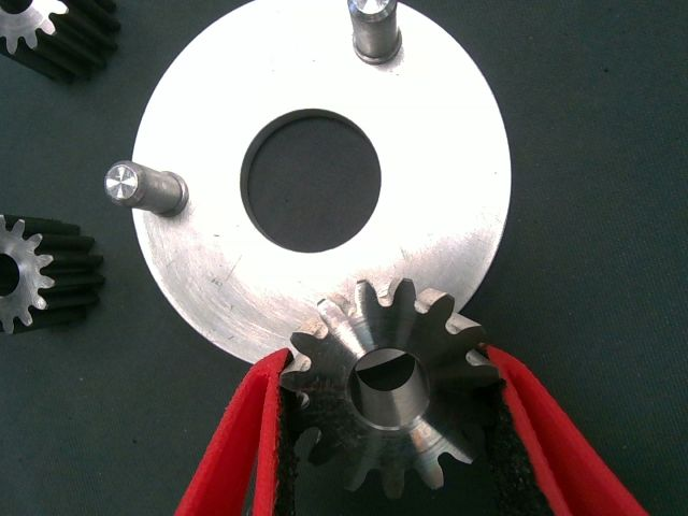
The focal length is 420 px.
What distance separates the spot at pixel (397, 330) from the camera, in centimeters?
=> 7.8 cm or so.
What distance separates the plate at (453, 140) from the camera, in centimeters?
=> About 13.6 cm.
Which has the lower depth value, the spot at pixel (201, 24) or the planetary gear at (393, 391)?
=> the planetary gear at (393, 391)
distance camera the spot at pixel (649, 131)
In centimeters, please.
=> It's roughly 13.6 cm from the lens.
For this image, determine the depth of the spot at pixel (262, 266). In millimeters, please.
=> 145 mm.
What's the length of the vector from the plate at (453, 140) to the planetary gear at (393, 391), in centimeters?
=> 8.6 cm or so.
